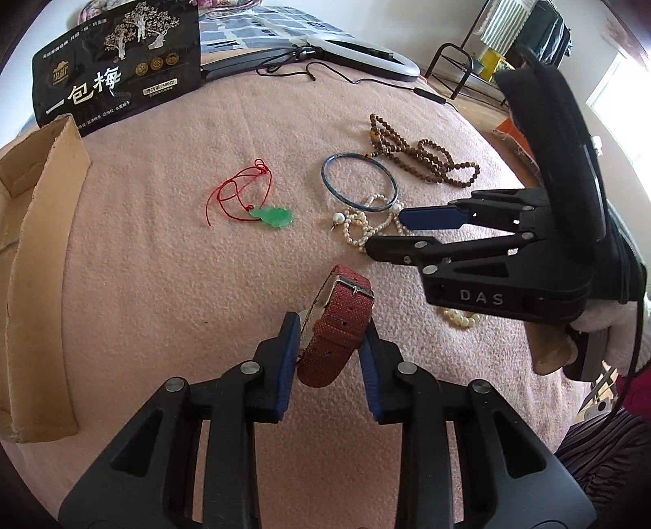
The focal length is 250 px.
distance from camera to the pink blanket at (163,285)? About 5.2in.
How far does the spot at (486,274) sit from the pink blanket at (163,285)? About 7.0in.
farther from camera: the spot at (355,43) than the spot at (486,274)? Yep.
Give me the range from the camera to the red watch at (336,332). About 3.7in.
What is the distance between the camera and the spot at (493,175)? About 11.6in.
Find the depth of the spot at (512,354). About 6.6in.
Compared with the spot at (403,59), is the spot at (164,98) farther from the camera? Nope.
